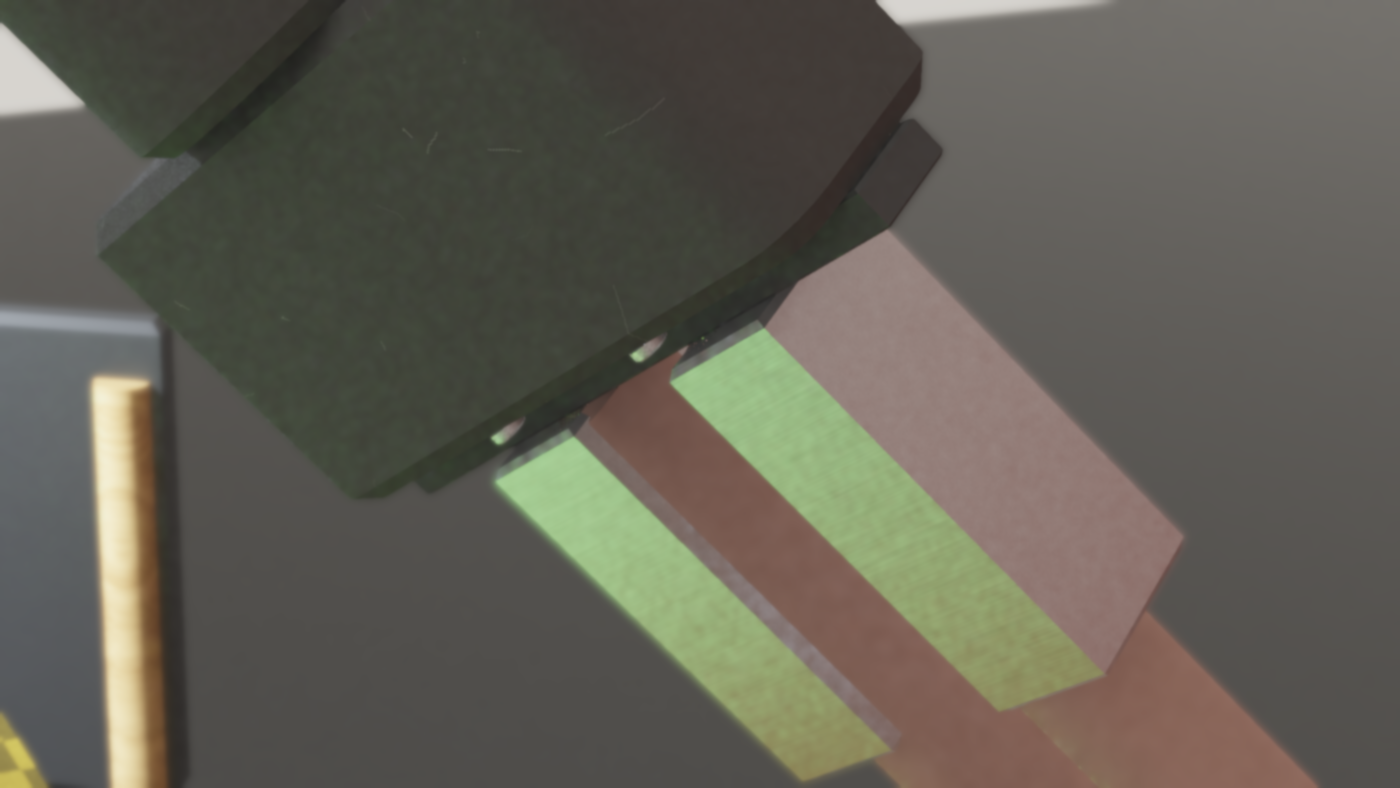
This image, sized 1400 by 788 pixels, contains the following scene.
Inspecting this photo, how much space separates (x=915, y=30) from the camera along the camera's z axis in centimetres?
564.9

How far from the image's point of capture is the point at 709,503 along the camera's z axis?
40.6 cm

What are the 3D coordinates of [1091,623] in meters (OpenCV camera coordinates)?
(0.047, 0.027, 0.378)

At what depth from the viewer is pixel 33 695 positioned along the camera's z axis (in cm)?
163.6

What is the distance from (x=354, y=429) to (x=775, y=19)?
94 millimetres

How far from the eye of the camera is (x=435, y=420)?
1.308 feet

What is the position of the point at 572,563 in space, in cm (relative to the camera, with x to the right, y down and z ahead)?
(-13.7, 18.3, 340.2)

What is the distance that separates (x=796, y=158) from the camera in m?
0.34

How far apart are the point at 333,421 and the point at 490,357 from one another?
1.44 inches

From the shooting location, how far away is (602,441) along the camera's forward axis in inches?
15.77

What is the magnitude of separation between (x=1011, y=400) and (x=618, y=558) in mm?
61

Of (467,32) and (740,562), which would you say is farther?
(740,562)

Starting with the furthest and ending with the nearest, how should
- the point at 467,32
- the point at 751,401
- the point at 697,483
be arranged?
the point at 697,483, the point at 751,401, the point at 467,32

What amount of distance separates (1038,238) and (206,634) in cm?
170.0

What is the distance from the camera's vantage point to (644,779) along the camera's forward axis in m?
2.94

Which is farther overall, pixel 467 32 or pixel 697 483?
pixel 697 483

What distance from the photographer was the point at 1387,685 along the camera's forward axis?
10.375 feet

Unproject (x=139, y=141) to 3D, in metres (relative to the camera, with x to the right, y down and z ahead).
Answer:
(-0.066, -0.030, 0.372)

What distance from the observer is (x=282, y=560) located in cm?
339.3

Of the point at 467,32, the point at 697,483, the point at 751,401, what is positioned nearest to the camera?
the point at 467,32

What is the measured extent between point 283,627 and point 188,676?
143mm

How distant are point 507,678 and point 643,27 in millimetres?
2821
